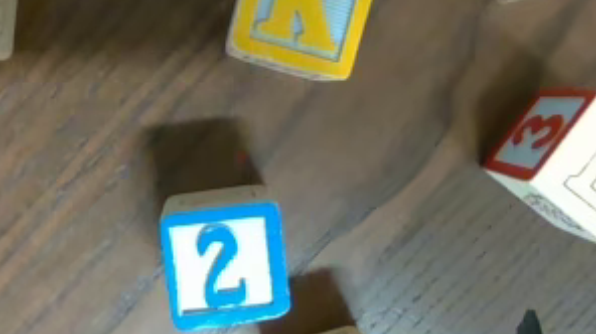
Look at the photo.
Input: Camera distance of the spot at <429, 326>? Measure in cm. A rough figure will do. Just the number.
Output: 20
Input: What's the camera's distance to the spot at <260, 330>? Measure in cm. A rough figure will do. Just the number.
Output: 20
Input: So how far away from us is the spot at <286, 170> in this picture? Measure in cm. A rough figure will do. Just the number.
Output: 19
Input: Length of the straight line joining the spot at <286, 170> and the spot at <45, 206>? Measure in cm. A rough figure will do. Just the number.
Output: 7
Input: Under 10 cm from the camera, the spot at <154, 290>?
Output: nope
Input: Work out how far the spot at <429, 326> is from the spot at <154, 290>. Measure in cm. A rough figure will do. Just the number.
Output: 9
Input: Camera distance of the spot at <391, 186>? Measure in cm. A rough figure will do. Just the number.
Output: 20
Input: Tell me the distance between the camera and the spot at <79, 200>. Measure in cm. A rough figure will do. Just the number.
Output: 18
